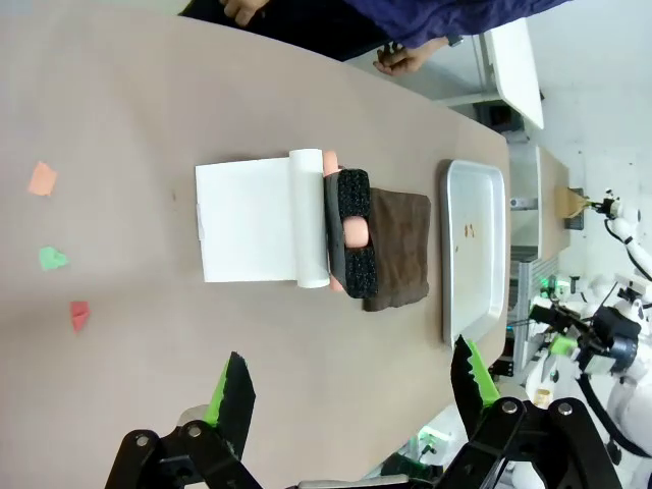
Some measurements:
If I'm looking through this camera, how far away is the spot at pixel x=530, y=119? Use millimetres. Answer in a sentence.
The spot at pixel x=530, y=119 is at a depth of 1180 mm.

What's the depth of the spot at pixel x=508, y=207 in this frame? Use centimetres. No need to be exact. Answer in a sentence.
The range from the camera to the spot at pixel x=508, y=207 is 92 cm.

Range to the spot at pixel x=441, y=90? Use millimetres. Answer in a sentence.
Measured from the camera, the spot at pixel x=441, y=90 is 2266 mm away.

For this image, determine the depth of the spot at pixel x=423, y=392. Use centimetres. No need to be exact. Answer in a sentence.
From the lens, the spot at pixel x=423, y=392 is about 63 cm away.

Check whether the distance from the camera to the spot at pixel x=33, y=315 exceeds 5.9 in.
yes

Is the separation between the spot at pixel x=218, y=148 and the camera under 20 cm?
no

